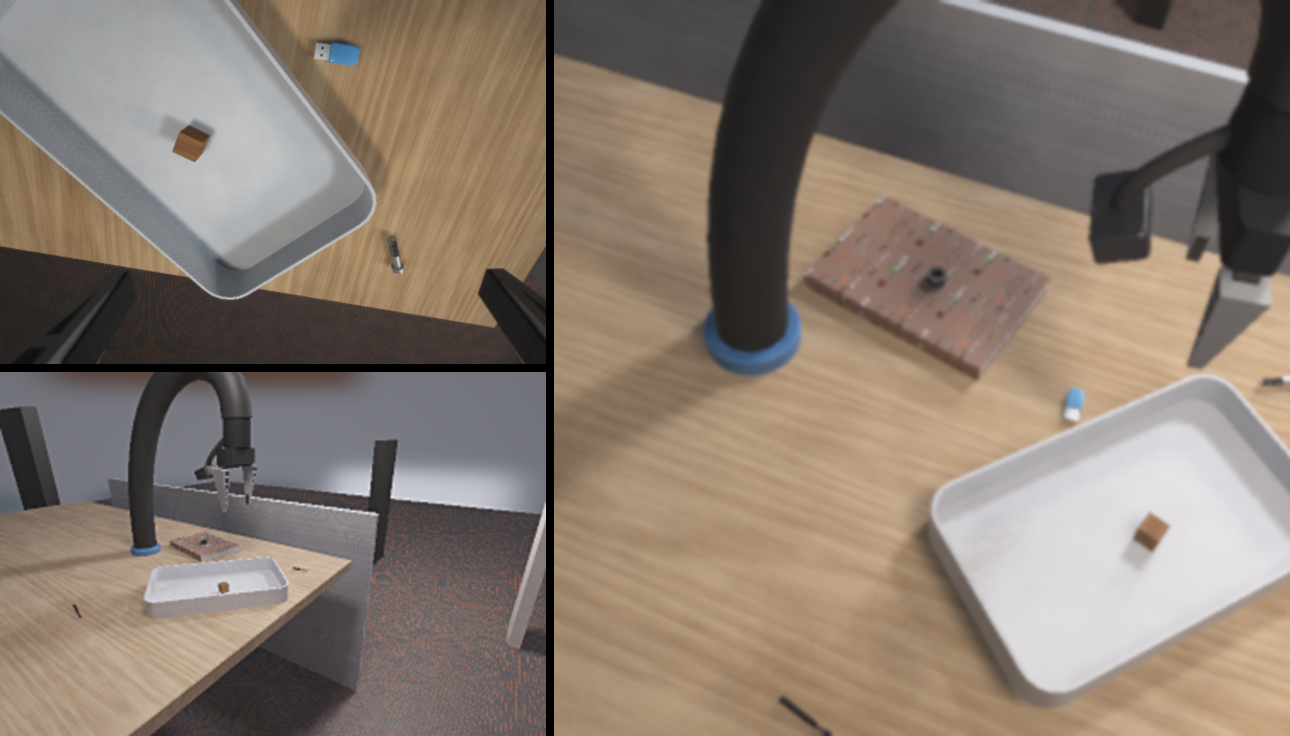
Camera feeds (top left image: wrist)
| the block lateral side vs the fingertips | Left. |
| end effector to the block axial | 15.7 cm. |
